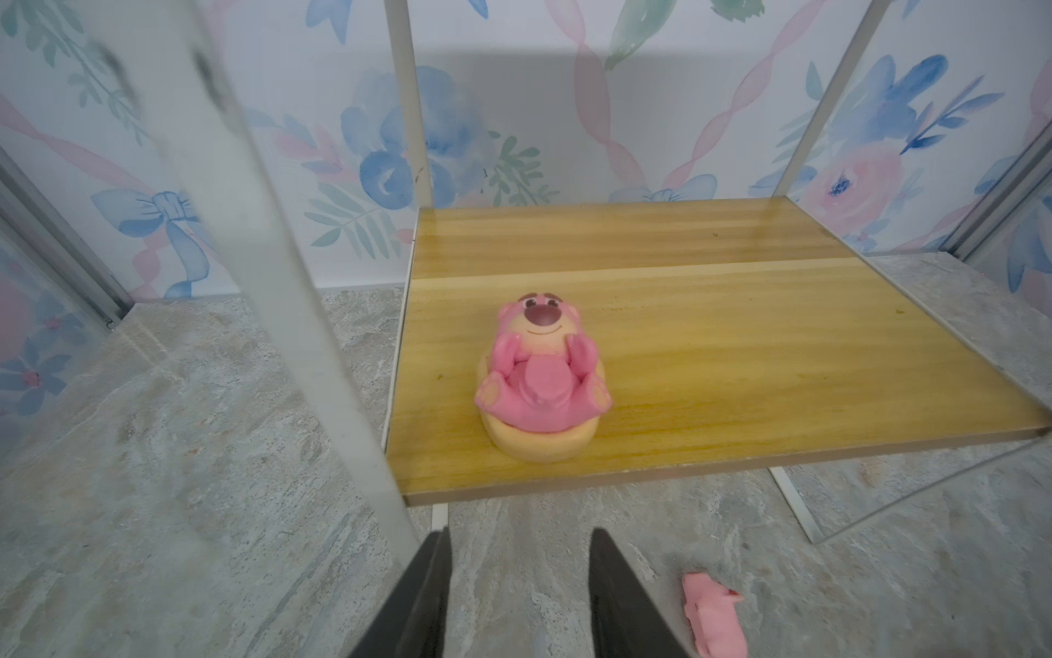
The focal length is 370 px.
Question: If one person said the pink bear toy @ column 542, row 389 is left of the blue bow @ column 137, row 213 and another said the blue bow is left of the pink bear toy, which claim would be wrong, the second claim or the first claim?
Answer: the first claim

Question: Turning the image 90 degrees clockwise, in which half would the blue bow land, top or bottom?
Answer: top

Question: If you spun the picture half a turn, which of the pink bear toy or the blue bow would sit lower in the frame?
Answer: the blue bow

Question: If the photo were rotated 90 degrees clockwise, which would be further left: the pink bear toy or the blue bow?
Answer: the pink bear toy

